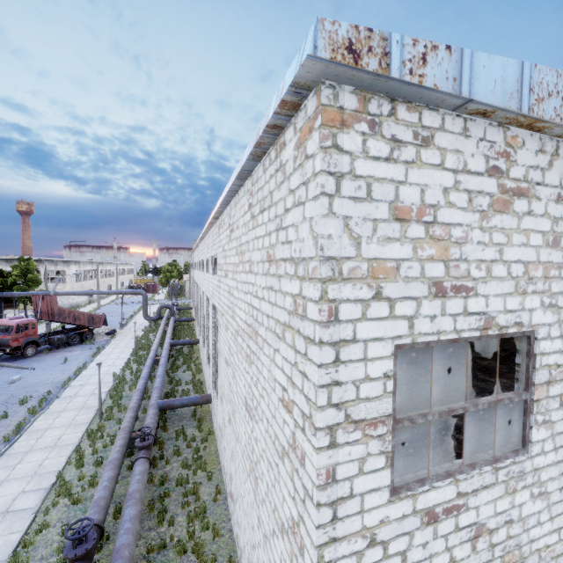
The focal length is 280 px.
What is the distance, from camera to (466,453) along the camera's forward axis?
639 cm

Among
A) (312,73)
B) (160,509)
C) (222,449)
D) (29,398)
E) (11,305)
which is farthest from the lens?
(11,305)

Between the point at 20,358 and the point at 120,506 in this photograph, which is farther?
the point at 20,358

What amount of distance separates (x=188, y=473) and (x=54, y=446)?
7.40 meters

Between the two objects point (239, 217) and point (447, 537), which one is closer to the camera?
point (447, 537)

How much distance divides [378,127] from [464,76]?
124cm

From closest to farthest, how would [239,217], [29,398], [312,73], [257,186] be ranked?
[312,73], [257,186], [239,217], [29,398]

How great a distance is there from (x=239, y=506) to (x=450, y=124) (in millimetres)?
10460

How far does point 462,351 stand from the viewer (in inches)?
558

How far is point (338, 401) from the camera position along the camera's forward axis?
135 inches

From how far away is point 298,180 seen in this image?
3803 mm

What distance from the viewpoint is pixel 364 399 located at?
3.57 metres

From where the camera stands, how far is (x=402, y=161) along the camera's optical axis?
3.57 m

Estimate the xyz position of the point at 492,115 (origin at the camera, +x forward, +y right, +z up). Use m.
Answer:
(3.89, 2.91, 2.29)

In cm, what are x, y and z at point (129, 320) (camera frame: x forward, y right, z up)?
(4556, -2456, -634)

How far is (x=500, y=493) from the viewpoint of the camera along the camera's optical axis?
4.52m

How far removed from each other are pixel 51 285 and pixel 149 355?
46727 millimetres

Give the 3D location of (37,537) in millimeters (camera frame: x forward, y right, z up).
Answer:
(8984, -7791, -8184)

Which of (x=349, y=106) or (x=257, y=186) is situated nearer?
(x=349, y=106)

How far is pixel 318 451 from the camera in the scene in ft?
11.1

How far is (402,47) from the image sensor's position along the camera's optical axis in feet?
10.3

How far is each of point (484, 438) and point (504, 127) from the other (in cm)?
698

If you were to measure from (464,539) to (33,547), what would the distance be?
40.7ft
